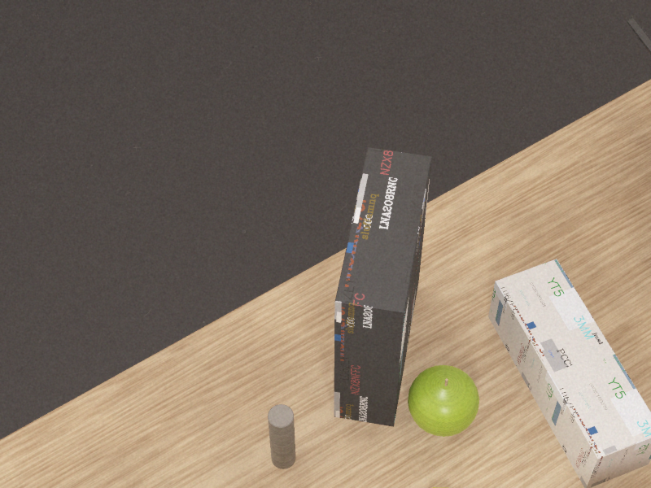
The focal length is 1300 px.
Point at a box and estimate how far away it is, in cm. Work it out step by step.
Pixel: (572, 373)
Edge pixels: (518, 272), (629, 471)
Size in pixels = sqrt((629 - 518)^2 + (471 - 272)^2) = 228 px
Physical size ≈ 21.2 cm
Distance = focal length * physical size / size in pixels = 1300 * 21.2 / 228 = 120.9 cm
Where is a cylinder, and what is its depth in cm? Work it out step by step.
Pixel: (281, 436)
Edge pixels: (269, 437), (294, 435)
Size in pixels = sqrt((294 - 269)^2 + (437 - 435)^2) = 25 px
Physical size ≈ 2.3 cm
Distance = focal length * physical size / size in pixels = 1300 * 2.3 / 25 = 119.6 cm
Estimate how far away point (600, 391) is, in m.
1.185
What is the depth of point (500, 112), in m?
2.362
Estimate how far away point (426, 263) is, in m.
1.345
